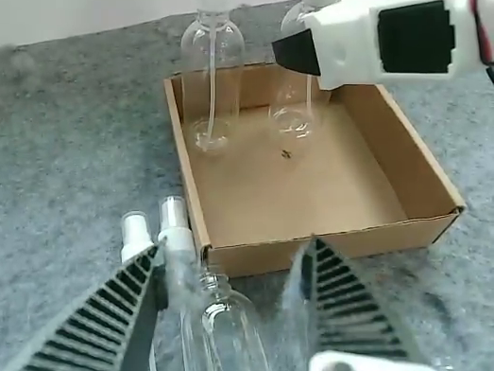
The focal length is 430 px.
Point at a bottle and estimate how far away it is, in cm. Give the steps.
Position in the image: (212, 41)
Edge pixels: (182, 57), (244, 57)
Size in pixels = 244 - 182 = 62 px
Physical size ≈ 4.0 cm
Distance = focal length × physical size / size in pixels = 430 × 4.0 / 62 = 27.7 cm
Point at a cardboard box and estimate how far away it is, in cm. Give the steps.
Position in the image: (368, 189)
Edge pixels: (184, 180), (421, 141)
Size in pixels = √((421 - 184)² + (180 - 141)²) = 240 px
Physical size ≈ 15.3 cm
Distance = focal length × physical size / size in pixels = 430 × 15.3 / 240 = 27.4 cm
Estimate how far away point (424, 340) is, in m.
0.236
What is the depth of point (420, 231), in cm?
25.1
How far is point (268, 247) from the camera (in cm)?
23.4
